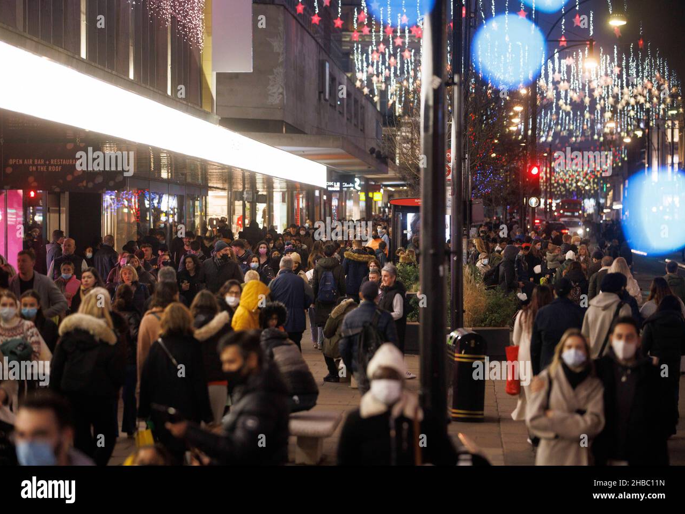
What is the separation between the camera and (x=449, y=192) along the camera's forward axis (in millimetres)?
20014

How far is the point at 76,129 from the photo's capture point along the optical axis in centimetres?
1511

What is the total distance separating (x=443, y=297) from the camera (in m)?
7.18

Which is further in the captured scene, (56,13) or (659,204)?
(659,204)

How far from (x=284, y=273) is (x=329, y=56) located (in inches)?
2079

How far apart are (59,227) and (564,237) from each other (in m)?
14.1

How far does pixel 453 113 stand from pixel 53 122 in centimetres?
552

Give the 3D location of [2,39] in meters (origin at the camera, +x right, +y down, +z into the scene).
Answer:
(-6.95, -4.44, 18.57)

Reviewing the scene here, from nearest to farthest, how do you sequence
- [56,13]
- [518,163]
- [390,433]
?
[390,433], [56,13], [518,163]

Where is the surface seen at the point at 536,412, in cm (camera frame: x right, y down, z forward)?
(135, 108, 630)

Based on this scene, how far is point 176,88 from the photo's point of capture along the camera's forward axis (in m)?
33.0

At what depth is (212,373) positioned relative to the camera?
8798 mm

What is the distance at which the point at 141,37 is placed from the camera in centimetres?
2918

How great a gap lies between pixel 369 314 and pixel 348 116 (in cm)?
6552

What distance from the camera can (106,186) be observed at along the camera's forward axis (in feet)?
58.9

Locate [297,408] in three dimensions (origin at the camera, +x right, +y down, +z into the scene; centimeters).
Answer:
(-43, 144, 864)

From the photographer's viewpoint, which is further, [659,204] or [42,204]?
[659,204]

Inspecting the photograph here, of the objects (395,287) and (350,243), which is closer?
(395,287)

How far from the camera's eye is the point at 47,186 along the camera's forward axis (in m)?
17.6

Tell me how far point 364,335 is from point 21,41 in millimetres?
13828

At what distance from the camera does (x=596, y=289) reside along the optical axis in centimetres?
1535

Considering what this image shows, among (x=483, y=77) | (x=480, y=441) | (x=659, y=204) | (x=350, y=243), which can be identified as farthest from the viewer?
(x=659, y=204)
